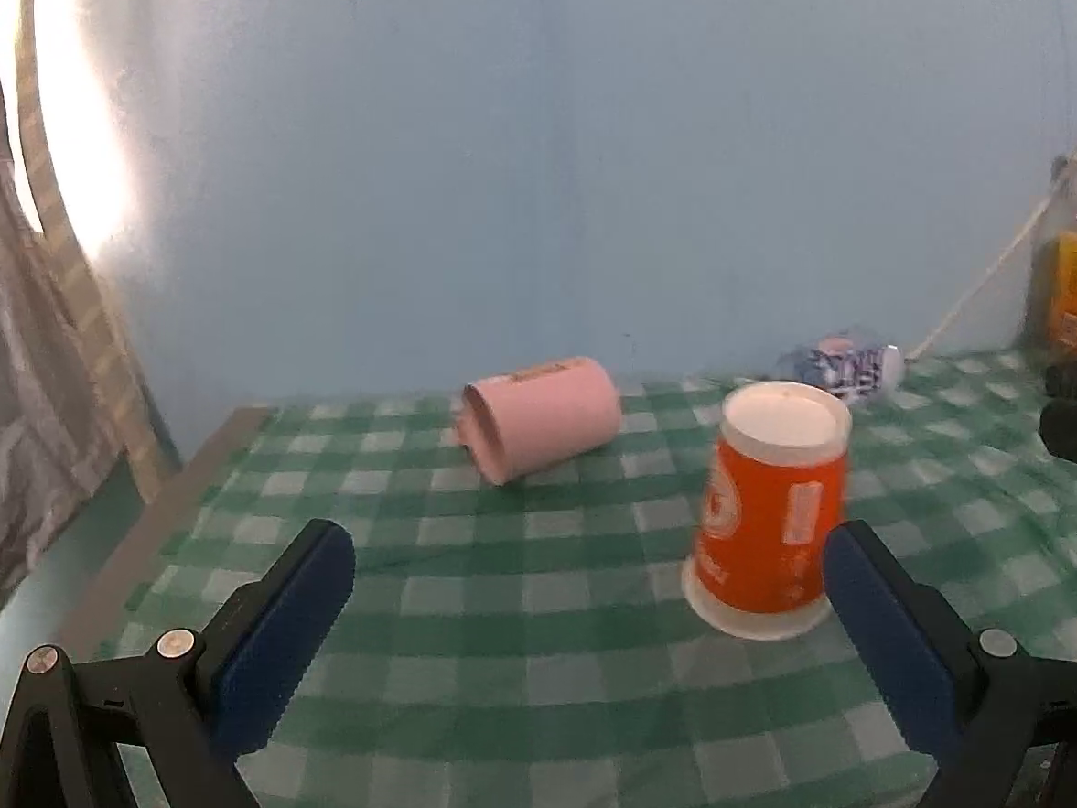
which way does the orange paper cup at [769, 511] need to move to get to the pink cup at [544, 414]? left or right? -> Left.
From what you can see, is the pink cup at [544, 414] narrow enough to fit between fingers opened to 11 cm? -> Yes.
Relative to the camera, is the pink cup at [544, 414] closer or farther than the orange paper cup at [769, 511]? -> Farther.
